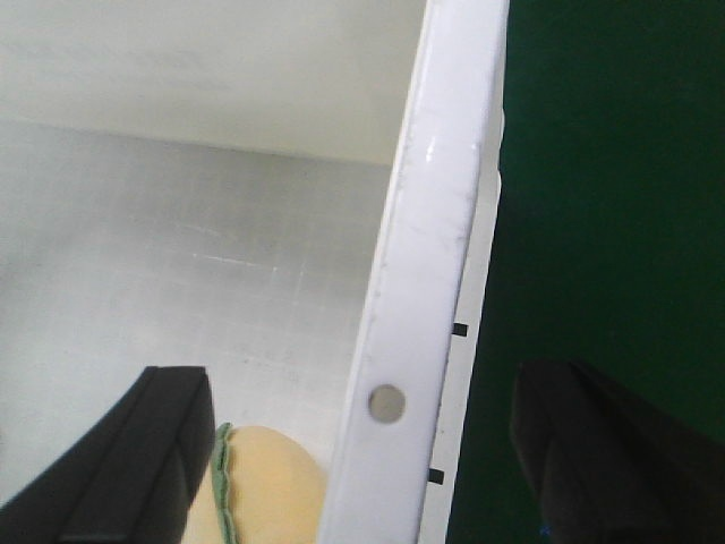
From where the picture was taken, the yellow-orange plush near 278,482 is about 271 mm away.
From where the picture was taken, the spot at 658,249 is about 314 mm away.
From where the picture was taken, the spot at 494,214 is about 326 mm away.
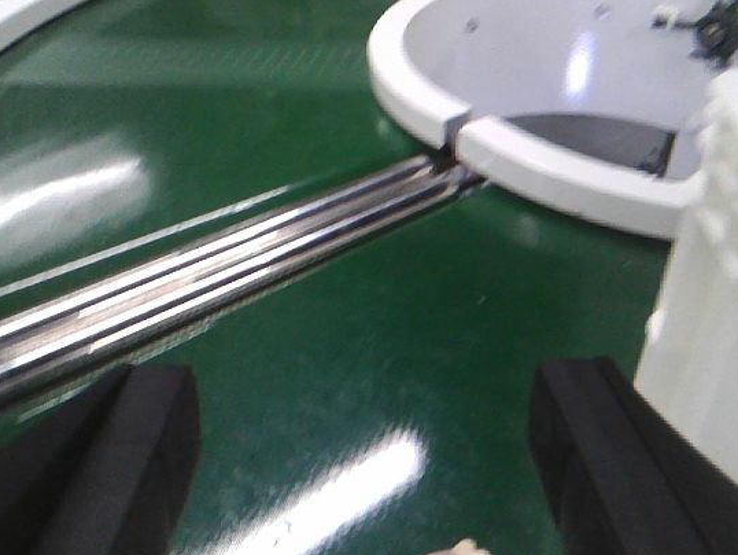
From where the picture was taken, the spot at 4,530 is about 75 mm away.
From where the picture was taken, the spot at 458,278 is about 526 mm away.
From where the picture was taken, the spot at 113,383 is about 109 mm away.
